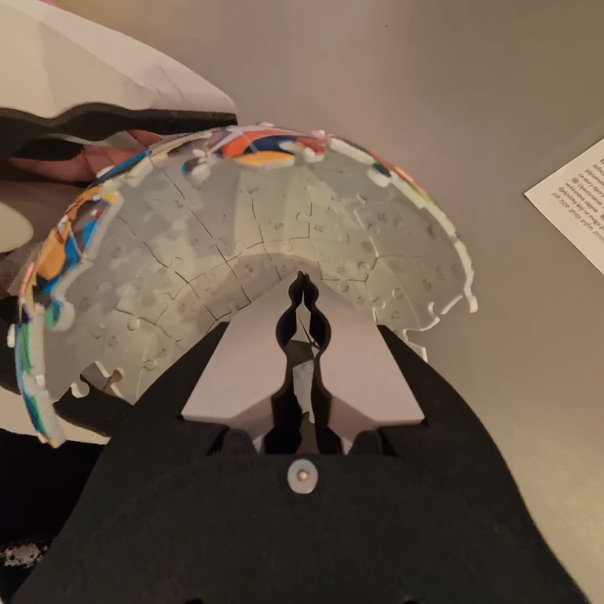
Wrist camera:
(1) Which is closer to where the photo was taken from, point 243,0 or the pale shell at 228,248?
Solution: The pale shell at 228,248 is the nearer one.
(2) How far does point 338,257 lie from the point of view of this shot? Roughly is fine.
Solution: 119 mm.
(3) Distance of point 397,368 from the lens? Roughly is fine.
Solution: Its depth is about 78 mm.
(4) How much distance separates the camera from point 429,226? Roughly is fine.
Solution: It's about 76 mm away.
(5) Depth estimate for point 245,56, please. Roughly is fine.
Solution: The camera is 177 mm from point 245,56.
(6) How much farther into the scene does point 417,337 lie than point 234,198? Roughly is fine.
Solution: About 49 mm further away.
